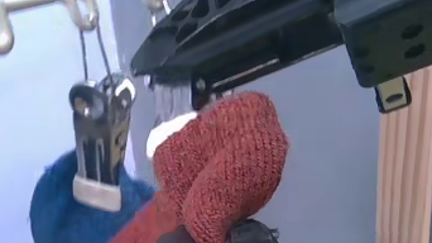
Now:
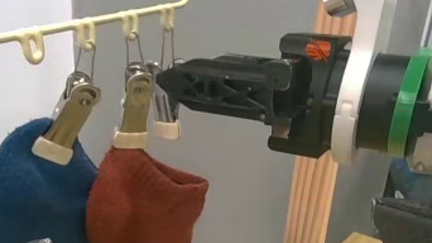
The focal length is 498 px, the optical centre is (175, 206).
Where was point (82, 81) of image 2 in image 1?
moved
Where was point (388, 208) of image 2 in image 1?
on the gripper
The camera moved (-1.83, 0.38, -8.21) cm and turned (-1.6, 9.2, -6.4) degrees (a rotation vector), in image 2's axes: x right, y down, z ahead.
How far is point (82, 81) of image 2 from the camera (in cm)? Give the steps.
In image 1: it moved, so can't triangulate
Depth by eye: about 23.8 cm
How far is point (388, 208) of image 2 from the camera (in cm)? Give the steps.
In image 1: it moves with the camera, so can't triangulate
Depth by eye: about 10.2 cm
